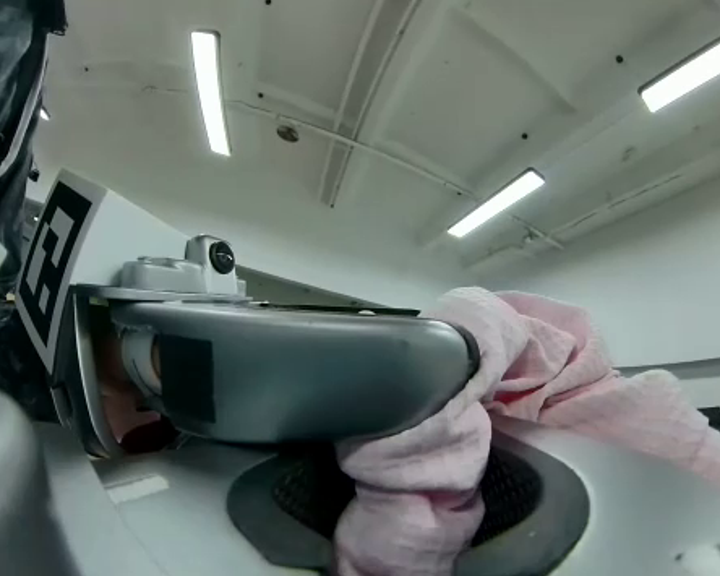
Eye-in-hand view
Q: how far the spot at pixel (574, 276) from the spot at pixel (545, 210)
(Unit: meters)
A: 0.89 metres
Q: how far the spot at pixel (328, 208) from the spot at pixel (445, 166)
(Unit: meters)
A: 1.78 metres
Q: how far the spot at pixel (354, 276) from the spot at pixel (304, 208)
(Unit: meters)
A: 1.21 metres
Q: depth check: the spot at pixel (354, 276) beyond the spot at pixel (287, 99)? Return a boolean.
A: true
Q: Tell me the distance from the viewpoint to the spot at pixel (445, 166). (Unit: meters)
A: 2.45 metres
